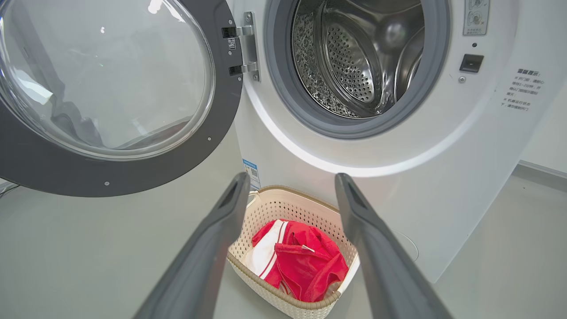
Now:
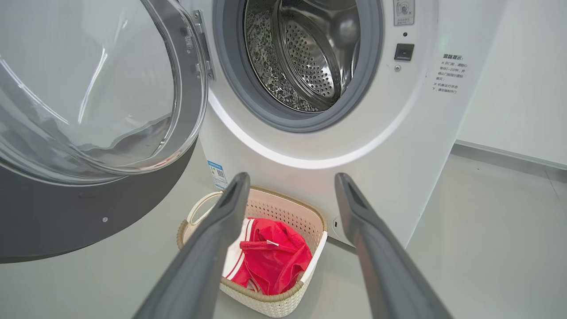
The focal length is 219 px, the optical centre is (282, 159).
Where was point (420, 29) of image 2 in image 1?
[492, 40]
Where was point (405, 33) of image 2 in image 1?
[474, 44]
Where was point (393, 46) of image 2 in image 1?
[459, 56]
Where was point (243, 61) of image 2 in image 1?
[288, 63]
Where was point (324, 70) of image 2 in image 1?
[365, 74]
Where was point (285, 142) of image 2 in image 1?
[325, 147]
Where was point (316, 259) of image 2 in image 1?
[353, 271]
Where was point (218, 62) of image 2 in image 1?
[265, 63]
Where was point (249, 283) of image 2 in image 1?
[280, 286]
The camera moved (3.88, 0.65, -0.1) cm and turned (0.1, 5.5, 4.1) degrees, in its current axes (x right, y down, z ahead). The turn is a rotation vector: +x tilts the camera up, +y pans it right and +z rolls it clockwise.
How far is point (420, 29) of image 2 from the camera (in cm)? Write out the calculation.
Match in image 1: (492, 40)
Lens distortion: too large to triangulate
Depth ≈ 25.8 cm
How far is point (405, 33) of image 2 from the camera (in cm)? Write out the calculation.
Match in image 1: (474, 44)
Lens distortion: too large to triangulate
Depth ≈ 26.9 cm
